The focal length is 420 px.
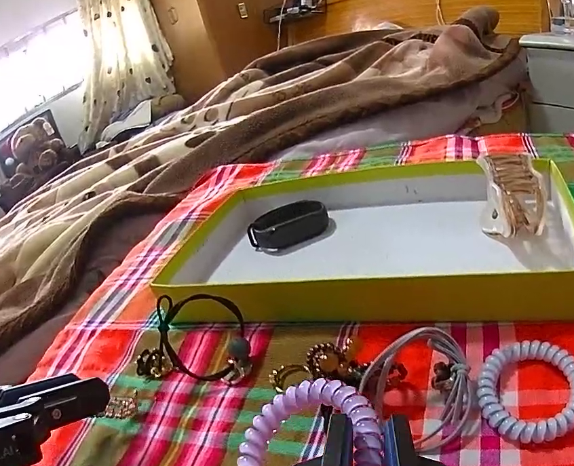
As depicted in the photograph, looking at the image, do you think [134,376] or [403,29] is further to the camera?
[403,29]

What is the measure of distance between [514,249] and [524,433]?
0.14 metres

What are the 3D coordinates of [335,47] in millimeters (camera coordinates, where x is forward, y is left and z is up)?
(1422, -146, 685)

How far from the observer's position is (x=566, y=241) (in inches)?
8.82

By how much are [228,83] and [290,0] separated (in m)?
0.82

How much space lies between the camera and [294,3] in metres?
1.89

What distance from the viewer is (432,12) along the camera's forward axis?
134.4 centimetres

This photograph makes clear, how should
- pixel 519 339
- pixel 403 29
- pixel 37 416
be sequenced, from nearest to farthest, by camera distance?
pixel 37 416, pixel 519 339, pixel 403 29

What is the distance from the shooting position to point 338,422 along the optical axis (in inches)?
4.10

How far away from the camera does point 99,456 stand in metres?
0.20

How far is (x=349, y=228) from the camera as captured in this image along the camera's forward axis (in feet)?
1.06

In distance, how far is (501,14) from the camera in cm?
110.8

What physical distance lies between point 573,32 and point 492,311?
890 millimetres

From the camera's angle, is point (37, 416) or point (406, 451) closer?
point (406, 451)

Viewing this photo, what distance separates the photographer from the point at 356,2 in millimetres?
1645

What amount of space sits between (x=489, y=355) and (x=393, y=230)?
145 millimetres

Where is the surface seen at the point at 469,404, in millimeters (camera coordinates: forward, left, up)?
(149, -74, -69)

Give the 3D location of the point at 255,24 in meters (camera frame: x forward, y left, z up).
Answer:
(2.010, 0.206, 1.103)

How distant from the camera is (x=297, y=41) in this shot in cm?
208.1

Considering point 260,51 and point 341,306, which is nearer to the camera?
point 341,306

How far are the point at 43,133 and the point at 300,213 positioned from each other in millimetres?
2333

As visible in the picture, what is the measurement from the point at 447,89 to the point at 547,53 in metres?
0.29

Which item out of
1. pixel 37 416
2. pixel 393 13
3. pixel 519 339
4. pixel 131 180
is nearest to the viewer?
pixel 37 416
